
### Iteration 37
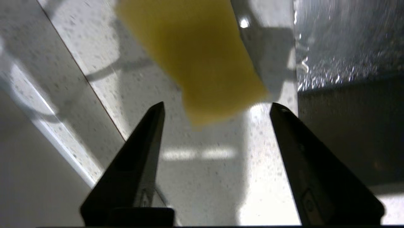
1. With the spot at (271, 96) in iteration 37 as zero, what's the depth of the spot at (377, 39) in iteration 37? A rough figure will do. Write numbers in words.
One hundred seventy-five millimetres
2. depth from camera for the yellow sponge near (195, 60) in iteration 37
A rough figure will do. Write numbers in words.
One hundred thirty-seven millimetres

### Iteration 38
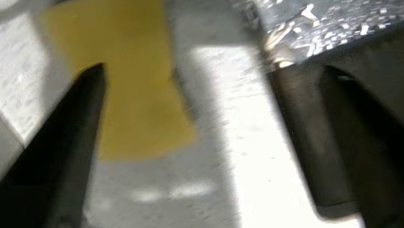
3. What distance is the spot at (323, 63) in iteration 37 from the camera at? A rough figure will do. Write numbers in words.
Three hundred fifty-eight millimetres

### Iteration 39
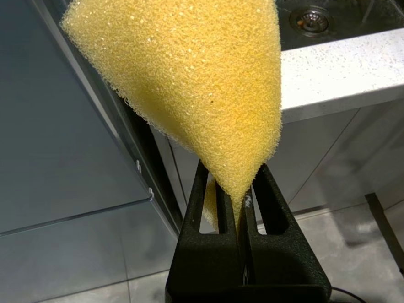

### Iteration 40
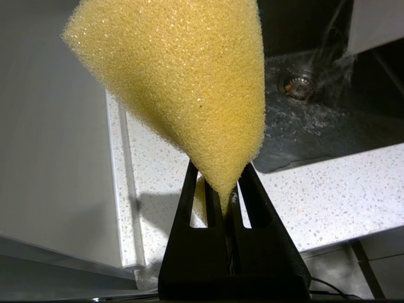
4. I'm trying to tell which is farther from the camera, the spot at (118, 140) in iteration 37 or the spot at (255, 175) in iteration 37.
The spot at (255, 175) in iteration 37
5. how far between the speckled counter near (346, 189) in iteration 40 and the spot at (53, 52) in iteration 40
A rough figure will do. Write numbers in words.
Four hundred eighteen millimetres
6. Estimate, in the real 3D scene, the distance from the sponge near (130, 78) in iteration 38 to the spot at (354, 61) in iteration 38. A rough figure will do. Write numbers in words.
Three hundred three millimetres
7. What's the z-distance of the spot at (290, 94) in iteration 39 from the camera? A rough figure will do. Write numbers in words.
Four hundred two millimetres
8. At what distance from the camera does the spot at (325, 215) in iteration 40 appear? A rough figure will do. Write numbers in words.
Three hundred twenty-eight millimetres
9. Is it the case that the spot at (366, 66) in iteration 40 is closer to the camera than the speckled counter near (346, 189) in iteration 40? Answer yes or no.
No
